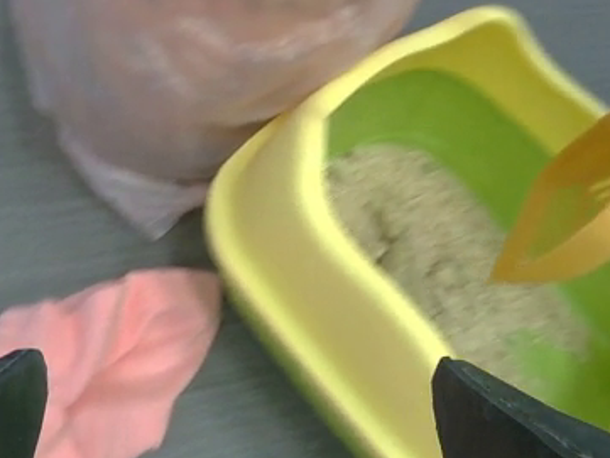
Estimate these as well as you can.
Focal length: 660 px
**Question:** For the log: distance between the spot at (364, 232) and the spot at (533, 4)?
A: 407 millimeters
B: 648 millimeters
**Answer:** A

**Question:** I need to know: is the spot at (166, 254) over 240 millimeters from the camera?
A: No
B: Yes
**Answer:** B

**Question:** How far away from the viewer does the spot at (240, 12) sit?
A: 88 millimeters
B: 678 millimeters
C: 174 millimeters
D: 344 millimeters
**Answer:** D

